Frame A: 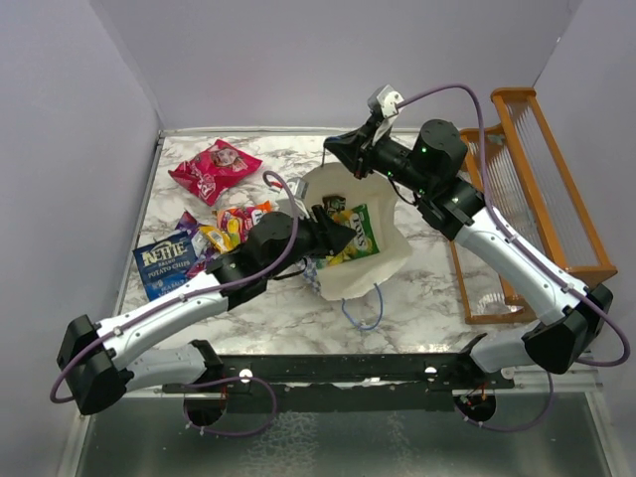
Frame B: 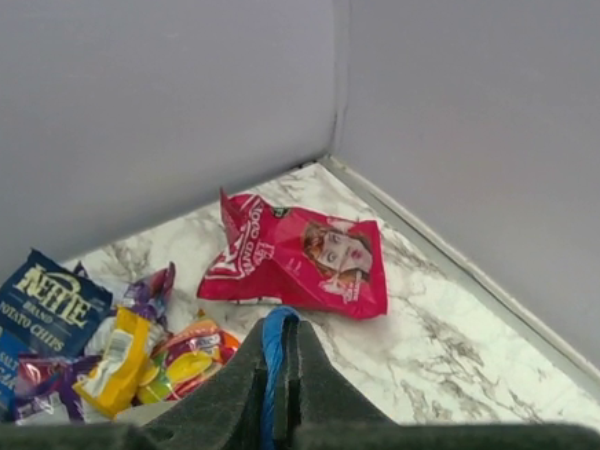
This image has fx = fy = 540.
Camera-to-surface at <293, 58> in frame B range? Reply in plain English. Roughly 0.807 metres from the viewpoint.
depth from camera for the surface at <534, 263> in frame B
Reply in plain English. Depth: 0.651 metres.
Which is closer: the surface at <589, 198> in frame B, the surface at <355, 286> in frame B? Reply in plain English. the surface at <589, 198> in frame B
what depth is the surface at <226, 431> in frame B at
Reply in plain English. 0.072 metres or so.
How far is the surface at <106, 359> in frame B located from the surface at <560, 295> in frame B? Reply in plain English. The distance is about 0.517 metres.
